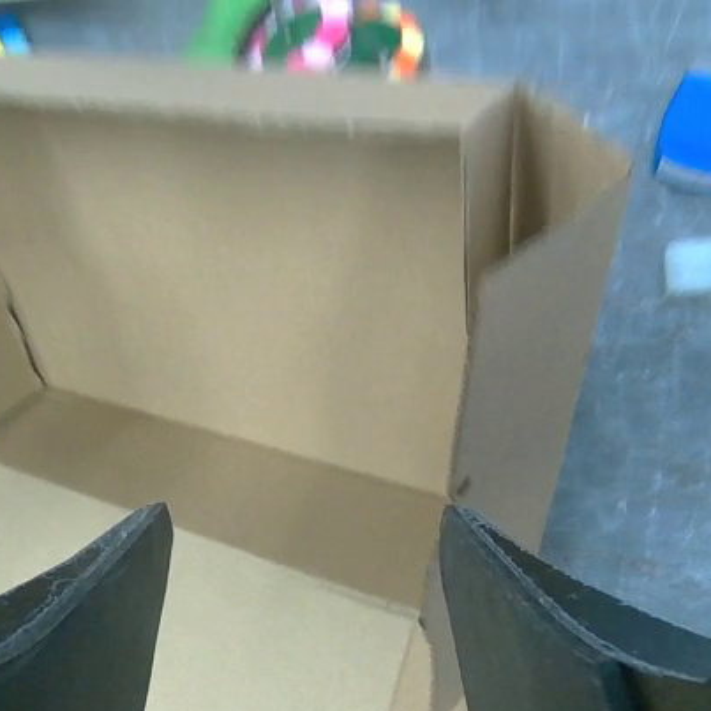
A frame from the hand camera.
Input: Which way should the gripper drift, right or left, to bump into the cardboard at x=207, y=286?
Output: left
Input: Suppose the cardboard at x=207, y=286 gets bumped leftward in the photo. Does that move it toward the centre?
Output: no
